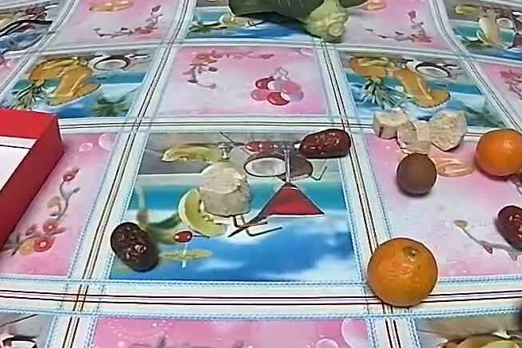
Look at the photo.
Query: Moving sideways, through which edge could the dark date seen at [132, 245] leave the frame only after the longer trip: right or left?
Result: Right
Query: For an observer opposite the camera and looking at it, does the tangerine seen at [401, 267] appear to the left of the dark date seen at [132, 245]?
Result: Yes
